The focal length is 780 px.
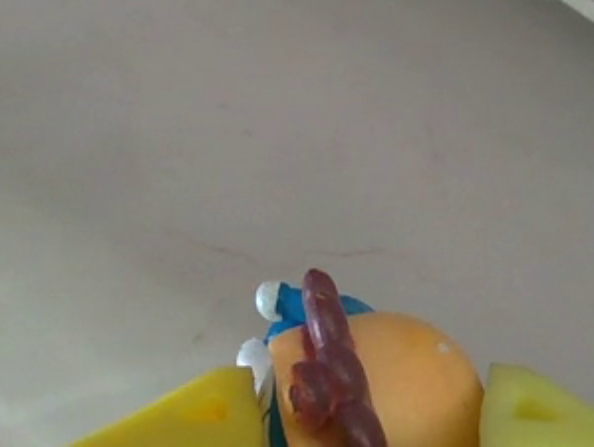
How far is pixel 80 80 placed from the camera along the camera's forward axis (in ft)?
0.991

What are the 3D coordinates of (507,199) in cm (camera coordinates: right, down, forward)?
(8.3, -0.9, 30.3)

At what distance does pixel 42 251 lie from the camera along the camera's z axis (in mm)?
308

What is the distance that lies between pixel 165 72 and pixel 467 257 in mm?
137

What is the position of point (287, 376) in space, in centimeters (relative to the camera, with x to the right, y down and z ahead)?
(-0.1, 1.7, 8.8)

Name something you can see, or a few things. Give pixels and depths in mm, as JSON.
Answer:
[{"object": "orange-topped figurine", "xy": [394, 406], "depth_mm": 84}]

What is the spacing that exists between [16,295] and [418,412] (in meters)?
0.254

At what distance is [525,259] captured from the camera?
0.304 m

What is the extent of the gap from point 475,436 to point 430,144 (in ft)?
0.740

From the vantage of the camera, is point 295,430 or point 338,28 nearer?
point 295,430

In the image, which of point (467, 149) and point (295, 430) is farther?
point (467, 149)

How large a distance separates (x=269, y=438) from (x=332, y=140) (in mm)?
222

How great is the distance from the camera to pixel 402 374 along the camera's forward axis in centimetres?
8.6

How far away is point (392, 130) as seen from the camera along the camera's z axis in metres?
0.301

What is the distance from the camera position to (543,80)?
11.75 inches

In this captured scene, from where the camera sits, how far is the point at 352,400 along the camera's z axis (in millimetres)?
83

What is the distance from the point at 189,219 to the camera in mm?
306
